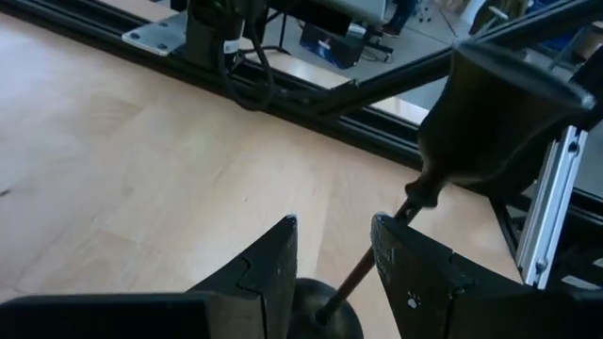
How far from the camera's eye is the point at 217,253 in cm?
20.0

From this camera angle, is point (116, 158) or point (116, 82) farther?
point (116, 82)

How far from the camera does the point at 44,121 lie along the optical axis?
0.780 ft

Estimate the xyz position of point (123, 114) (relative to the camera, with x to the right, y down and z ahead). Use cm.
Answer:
(-16.1, -5.2, 27.1)

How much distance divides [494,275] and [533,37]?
277 mm

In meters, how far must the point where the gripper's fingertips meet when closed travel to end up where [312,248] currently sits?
0.122

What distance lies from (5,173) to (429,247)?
25.6cm

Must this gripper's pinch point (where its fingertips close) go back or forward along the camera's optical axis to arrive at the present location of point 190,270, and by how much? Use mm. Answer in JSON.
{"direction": "forward", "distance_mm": 77}

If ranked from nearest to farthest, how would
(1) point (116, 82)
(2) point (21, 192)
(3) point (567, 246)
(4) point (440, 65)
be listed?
(2) point (21, 192) < (4) point (440, 65) < (1) point (116, 82) < (3) point (567, 246)

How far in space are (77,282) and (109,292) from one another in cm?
1.7

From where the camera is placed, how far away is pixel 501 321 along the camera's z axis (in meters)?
0.046

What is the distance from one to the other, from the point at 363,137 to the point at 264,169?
0.412ft

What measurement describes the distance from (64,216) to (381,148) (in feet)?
0.939

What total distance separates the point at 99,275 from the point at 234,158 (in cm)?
13.4

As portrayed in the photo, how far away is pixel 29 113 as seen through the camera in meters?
0.239

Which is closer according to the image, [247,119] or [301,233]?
[301,233]

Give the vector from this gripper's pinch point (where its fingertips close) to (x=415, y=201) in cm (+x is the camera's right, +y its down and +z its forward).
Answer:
(2.3, -1.0, -1.8)

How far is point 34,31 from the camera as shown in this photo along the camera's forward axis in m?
0.324

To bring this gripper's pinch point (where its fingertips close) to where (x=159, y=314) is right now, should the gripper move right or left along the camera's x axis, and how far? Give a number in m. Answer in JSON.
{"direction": "left", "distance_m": 0.027}

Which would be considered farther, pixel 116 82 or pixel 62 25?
pixel 62 25

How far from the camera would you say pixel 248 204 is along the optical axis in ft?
0.781

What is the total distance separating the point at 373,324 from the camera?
0.643 ft

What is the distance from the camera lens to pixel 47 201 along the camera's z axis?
7.52 inches

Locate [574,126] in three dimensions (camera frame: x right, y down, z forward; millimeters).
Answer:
(254, -43, 283)

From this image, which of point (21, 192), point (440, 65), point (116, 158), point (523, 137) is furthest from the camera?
point (440, 65)

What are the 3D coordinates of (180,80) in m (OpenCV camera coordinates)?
(-0.137, -0.103, 0.338)

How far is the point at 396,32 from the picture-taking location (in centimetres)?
374.3
